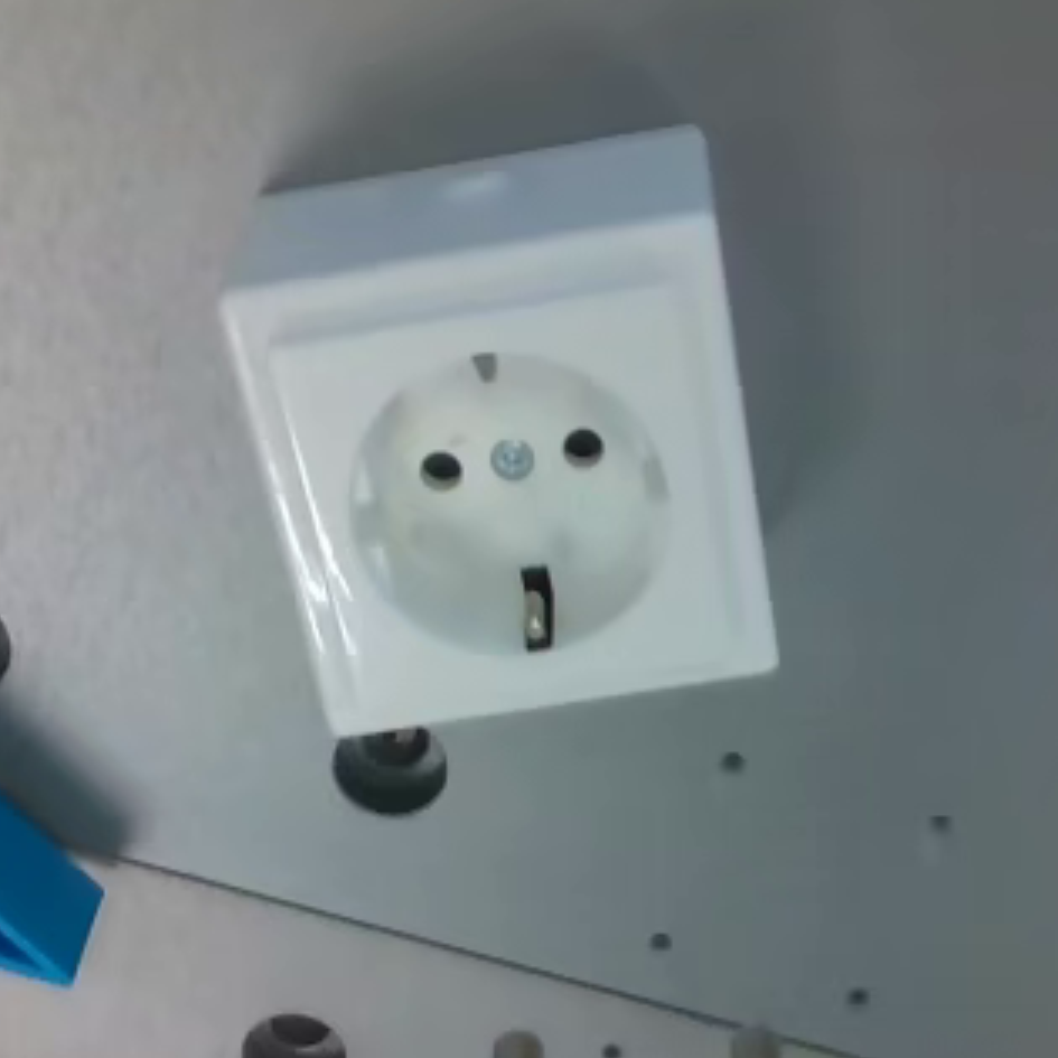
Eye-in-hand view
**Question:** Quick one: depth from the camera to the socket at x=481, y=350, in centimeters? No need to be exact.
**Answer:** 24 centimeters

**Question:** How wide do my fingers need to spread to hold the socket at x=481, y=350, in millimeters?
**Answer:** 59 millimeters

